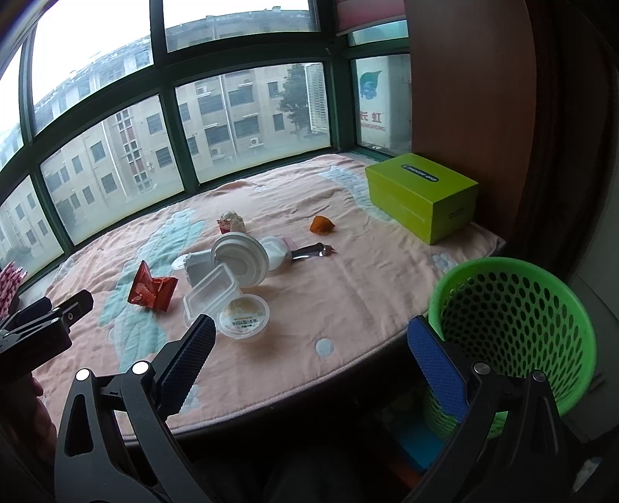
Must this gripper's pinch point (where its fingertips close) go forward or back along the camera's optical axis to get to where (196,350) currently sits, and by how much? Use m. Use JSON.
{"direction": "back", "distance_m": 0.042}

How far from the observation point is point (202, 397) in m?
0.22

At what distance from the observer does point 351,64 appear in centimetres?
71.9

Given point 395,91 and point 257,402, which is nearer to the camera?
point 257,402

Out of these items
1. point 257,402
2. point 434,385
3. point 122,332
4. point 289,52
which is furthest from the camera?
point 289,52

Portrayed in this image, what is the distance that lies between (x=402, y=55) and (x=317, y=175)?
1.683ft

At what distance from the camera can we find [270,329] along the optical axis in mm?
300

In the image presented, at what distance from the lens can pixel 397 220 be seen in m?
0.47

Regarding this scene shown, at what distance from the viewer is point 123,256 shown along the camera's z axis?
0.50m

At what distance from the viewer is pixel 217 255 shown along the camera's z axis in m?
0.33

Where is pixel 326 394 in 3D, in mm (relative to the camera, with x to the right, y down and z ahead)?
(18, 166, 239)

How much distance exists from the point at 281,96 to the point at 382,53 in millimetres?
400

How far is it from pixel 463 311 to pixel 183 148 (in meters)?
0.88

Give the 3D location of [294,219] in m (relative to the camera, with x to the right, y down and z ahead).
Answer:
(-0.036, -0.067, 0.522)

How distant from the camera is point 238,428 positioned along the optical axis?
0.675 feet

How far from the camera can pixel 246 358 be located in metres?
0.27

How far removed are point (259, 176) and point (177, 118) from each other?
1.187 feet

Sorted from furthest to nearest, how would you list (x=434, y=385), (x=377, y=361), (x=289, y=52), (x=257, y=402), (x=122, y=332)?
(x=289, y=52)
(x=122, y=332)
(x=377, y=361)
(x=257, y=402)
(x=434, y=385)

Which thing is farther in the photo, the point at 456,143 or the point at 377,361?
the point at 456,143

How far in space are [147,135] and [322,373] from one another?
85.4 cm

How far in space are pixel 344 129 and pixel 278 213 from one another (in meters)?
0.57

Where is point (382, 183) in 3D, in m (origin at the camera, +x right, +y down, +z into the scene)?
(0.145, -0.134, 0.459)

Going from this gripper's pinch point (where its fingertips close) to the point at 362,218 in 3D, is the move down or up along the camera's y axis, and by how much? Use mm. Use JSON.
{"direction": "up", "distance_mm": 102}

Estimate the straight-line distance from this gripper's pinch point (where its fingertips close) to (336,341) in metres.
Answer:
0.17

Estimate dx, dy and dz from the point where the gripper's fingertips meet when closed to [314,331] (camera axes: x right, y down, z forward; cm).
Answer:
(0.3, 6.7, 16.1)

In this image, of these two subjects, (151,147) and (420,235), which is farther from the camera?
(151,147)

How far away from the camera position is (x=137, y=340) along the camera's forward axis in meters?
0.29
